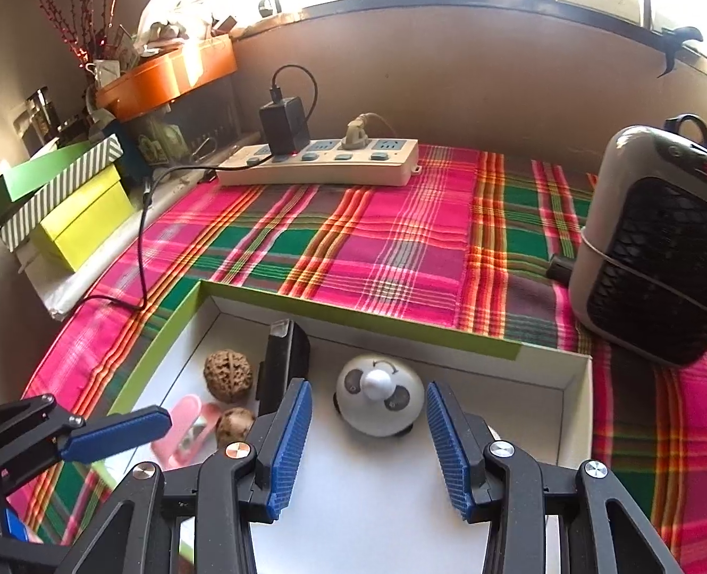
Given the surface at (288,543) and the surface at (634,354), return the one closer to the camera. Tell me briefly.
Answer:
It's the surface at (288,543).
how far away is the surface at (413,64) from the camera in this shot
Tell me briefly.
Answer:
Roughly 37.7 centimeters.
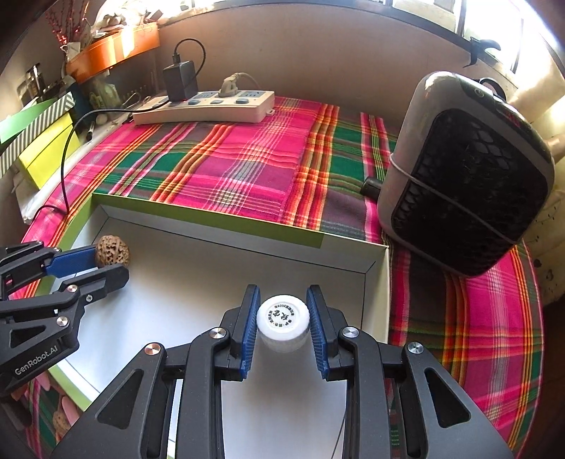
Given the surface at (409,96) and the surface at (258,215), return the one closer to the camera. Tell me briefly.
Answer:
It's the surface at (258,215).
how far away is the surface at (326,178) from the camera in this shot
Tell me briefly.
Answer:
Roughly 19.8 centimeters.
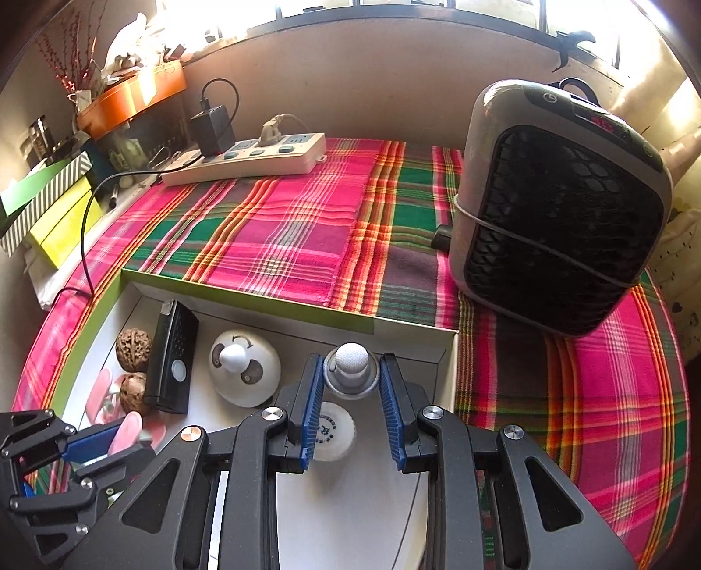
Given the surface at (191,105) and the surface at (338,196), return the one closer to the camera. Tell me briefly.
Answer:
It's the surface at (338,196).
how far away is the surface at (158,102) from the camera in this shot
Tell me briefly.
Answer:
Roughly 31.0 centimeters.
